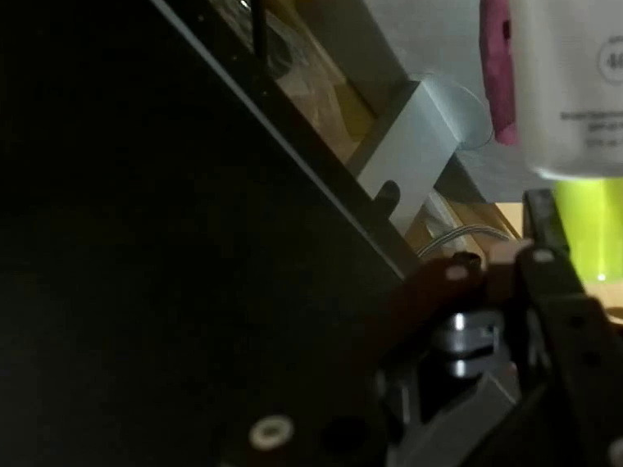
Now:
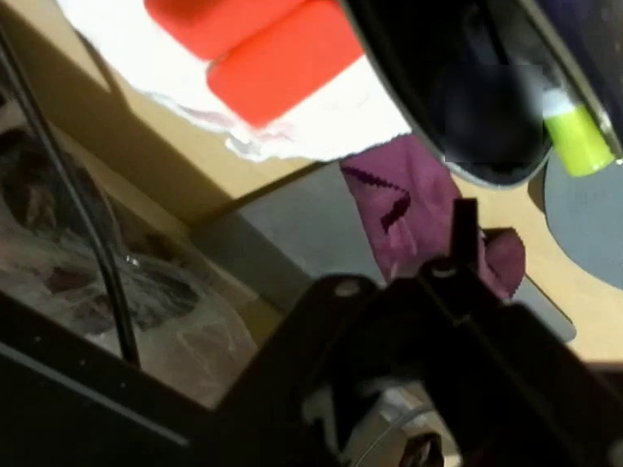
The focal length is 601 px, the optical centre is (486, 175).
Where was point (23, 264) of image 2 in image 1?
out of view
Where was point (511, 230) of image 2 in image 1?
out of view
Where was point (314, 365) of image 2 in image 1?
on the gripper
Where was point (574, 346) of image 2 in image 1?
out of view
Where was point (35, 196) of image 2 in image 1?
out of view
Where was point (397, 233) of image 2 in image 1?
[519, 41]
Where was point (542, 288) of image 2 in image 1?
out of view
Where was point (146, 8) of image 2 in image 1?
out of view
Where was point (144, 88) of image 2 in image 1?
out of view
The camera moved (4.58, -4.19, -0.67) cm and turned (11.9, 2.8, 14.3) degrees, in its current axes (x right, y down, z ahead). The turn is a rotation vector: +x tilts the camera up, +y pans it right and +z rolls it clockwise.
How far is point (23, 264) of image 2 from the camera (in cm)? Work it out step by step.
Same point in image 1: out of view, so can't triangulate
Estimated depth: about 35.2 cm
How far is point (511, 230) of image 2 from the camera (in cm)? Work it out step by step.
Same point in image 1: out of view, so can't triangulate
Estimated depth: about 40.9 cm
